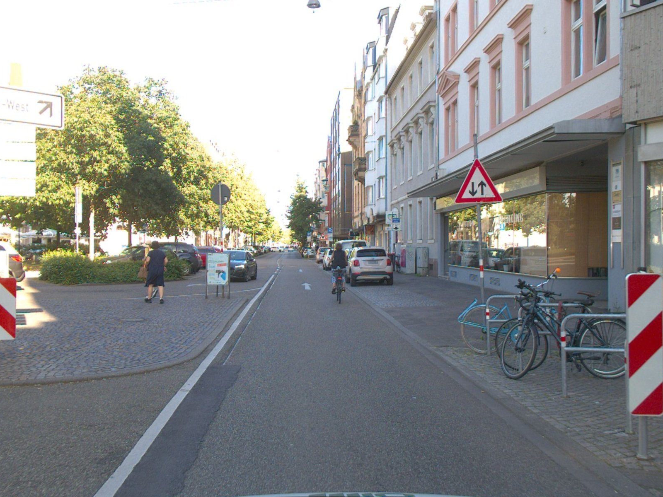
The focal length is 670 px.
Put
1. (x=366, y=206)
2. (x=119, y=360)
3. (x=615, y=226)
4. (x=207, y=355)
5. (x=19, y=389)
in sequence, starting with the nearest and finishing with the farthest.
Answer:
(x=19, y=389), (x=119, y=360), (x=207, y=355), (x=615, y=226), (x=366, y=206)

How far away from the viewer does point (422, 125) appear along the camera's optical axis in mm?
35128

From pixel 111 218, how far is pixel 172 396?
30.5m

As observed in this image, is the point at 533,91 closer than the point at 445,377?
No

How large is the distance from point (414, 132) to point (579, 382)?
31177 mm

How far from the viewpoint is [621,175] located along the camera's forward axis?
548 inches

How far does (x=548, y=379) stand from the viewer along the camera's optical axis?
26.3 feet

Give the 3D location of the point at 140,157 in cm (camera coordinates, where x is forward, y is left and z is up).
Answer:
(3036, 870, 396)

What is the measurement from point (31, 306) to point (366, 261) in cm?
1430

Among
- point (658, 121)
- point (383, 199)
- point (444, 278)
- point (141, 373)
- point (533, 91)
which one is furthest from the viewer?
point (383, 199)

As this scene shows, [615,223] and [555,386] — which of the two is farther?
[615,223]

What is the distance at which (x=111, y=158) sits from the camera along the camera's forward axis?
30.3 meters

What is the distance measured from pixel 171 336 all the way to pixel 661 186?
9.67 metres

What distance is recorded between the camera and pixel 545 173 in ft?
58.8

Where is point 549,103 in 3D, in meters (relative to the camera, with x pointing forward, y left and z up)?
(17.77, -5.79, 3.67)

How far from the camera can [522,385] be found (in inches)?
306

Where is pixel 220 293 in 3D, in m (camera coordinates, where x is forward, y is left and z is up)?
(22.43, 3.73, -1.43)

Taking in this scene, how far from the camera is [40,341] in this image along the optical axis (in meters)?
10.5

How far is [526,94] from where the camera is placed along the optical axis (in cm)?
2028

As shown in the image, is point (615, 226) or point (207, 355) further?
point (615, 226)

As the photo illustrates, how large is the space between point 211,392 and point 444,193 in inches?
904

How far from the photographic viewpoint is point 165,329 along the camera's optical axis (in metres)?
12.3

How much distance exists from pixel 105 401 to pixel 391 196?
40510mm
